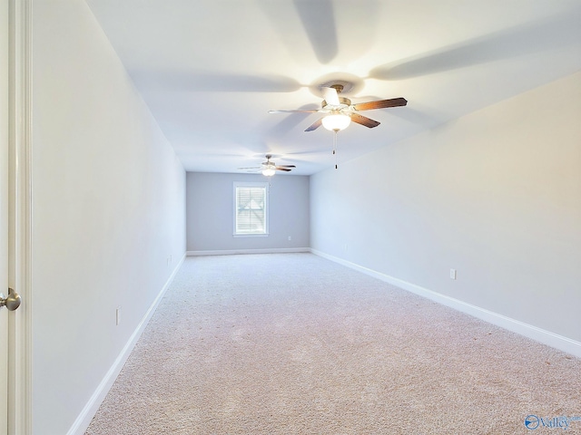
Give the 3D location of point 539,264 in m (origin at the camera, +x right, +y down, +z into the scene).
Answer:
(2.28, 0.43, 2.72)

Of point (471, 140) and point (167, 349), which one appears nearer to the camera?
point (167, 349)

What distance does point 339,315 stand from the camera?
130 inches

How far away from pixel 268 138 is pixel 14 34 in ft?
11.3

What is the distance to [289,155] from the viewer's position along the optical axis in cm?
568

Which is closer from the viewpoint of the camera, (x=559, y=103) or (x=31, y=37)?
(x=31, y=37)

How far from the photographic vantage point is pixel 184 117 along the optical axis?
3453mm

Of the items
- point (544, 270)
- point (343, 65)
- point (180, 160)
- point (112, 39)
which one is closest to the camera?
point (112, 39)

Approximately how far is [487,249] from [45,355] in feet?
12.2

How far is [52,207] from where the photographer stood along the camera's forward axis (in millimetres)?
1296

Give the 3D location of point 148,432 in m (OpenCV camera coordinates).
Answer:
(-0.73, 1.11, 1.53)

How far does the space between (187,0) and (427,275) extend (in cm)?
396

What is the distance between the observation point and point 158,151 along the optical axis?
3.75m

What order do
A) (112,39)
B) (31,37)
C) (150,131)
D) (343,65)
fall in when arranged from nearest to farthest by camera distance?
(31,37) → (112,39) → (343,65) → (150,131)

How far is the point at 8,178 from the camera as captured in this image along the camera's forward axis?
1.05 meters

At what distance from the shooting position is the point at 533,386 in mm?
1966

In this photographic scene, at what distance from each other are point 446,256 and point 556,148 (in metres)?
1.64

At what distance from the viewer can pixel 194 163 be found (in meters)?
6.48

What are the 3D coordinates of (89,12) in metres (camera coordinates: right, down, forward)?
(-1.12, -1.14, 1.65)

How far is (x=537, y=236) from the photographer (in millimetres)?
2740

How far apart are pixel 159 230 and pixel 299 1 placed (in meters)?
3.08

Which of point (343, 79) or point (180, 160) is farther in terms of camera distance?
point (180, 160)

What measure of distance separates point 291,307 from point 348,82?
2.52m
